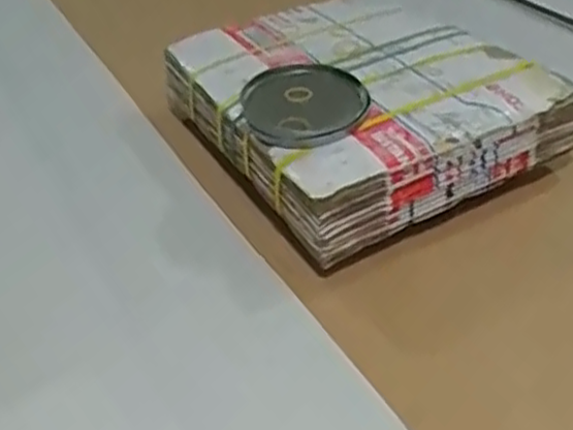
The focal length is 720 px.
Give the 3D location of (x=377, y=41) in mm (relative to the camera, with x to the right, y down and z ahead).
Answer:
(139, -265, 1103)

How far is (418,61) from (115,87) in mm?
451

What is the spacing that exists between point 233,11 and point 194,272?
22.99 inches

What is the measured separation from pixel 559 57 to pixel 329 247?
1.715 feet

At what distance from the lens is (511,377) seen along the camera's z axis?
37.73 inches

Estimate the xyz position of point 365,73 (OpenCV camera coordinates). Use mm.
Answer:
(112, -199, 1017)

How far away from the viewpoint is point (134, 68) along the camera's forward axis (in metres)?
1.163

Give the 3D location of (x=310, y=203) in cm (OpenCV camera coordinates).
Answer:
(2.8, -1.4, 85.5)

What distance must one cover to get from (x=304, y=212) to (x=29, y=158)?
431mm

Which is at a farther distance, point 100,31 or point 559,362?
point 100,31

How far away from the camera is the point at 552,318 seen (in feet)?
3.142

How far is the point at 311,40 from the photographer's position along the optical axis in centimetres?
112.2

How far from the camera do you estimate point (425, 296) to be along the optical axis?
97.8 cm

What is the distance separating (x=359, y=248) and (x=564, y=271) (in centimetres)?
28.7

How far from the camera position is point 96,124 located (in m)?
1.075

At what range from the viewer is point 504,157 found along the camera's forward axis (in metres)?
0.948

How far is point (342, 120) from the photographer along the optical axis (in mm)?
933

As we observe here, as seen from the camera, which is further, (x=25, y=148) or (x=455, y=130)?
(x=25, y=148)

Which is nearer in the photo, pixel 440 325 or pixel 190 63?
pixel 440 325

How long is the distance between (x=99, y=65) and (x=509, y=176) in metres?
0.588

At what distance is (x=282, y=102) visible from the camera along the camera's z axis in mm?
968
